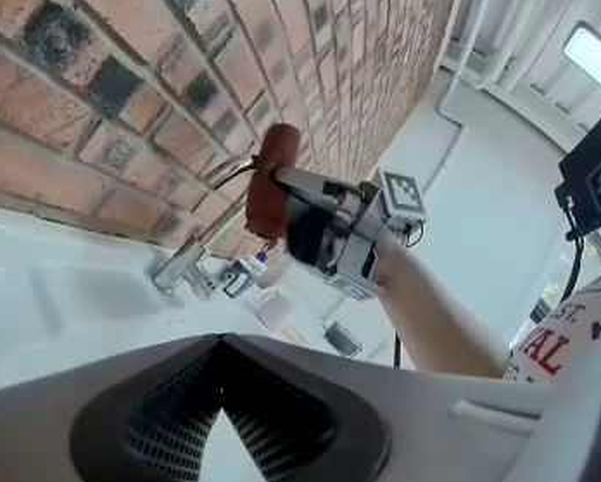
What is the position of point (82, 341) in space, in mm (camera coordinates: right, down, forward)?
(-222, 117, 206)

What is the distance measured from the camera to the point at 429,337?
28.9 centimetres

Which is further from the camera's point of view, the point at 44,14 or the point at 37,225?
the point at 37,225

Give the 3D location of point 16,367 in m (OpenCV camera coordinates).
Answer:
(-0.225, 0.119, 0.125)

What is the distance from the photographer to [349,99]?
0.68 metres

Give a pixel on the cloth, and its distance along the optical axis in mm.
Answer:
(270,180), 311 mm

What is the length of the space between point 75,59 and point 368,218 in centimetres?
32.6

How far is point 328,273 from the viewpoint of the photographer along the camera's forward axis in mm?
323

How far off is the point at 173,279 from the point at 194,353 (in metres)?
0.35

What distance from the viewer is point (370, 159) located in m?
1.49

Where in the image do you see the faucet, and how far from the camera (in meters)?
[180,266], 0.390 meters

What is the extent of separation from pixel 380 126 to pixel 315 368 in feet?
4.33

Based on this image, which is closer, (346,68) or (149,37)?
(149,37)

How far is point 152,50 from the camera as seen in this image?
0.606 feet

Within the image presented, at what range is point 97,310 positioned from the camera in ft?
0.81

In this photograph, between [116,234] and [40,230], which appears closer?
[40,230]

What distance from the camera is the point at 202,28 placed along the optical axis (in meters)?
0.21

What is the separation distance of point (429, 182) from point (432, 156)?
0.18 meters

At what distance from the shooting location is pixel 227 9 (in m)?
0.22
